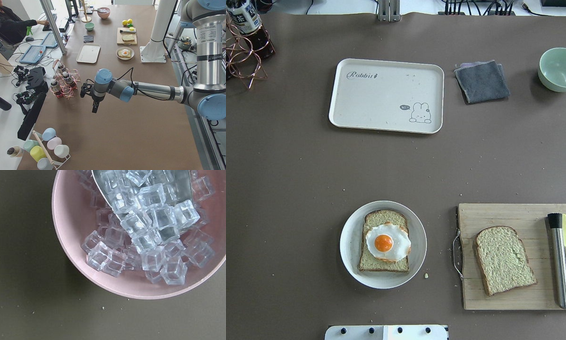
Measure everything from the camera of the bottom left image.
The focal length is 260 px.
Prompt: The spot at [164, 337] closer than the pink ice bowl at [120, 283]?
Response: No

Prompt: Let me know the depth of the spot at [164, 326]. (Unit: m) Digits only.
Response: 0.371

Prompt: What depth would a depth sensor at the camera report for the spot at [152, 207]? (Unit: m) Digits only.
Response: 0.271

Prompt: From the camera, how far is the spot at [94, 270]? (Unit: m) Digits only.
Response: 0.298

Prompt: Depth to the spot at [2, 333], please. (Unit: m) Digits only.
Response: 0.371

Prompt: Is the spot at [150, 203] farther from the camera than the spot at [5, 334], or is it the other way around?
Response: spot at [5, 334]

